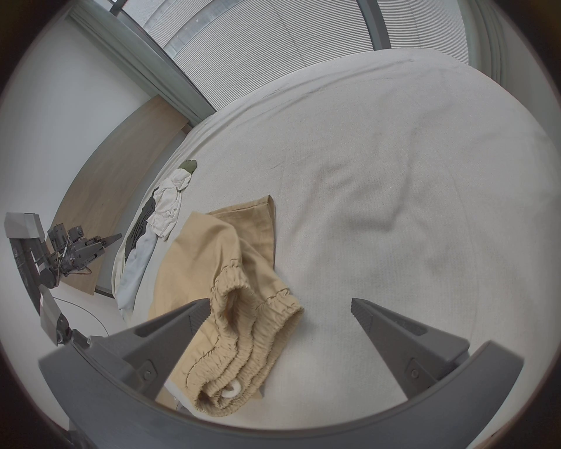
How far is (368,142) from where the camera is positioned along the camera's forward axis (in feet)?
0.598

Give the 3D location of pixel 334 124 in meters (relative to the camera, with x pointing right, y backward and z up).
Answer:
(0.098, -0.235, 0.182)

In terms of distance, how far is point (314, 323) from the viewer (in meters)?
0.122

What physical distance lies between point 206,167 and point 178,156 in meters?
0.531

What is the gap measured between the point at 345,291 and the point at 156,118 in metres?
1.537

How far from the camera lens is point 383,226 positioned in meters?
0.129

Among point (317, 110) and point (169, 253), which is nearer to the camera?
point (169, 253)

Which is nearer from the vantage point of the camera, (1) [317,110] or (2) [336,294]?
(2) [336,294]

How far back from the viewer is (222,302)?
104 mm

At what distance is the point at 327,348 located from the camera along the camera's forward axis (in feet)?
0.348

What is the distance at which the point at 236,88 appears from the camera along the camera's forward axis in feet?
2.968

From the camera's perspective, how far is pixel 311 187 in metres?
0.195

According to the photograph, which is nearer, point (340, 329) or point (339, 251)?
point (340, 329)

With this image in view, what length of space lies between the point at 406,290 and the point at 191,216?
1.101ft

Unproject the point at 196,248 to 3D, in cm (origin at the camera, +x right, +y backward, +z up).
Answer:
(-12.3, -20.3, -3.4)

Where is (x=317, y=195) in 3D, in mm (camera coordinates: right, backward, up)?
(46, -183, 37)

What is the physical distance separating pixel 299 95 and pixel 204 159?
38.0 centimetres

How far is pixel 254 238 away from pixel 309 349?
0.468 ft

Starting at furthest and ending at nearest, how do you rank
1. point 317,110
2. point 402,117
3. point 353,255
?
point 317,110
point 402,117
point 353,255

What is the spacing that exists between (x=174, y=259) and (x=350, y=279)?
10.34 inches

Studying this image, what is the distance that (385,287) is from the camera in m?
0.107

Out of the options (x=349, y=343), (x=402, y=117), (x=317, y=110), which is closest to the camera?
(x=349, y=343)

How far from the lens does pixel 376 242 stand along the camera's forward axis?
12.7cm
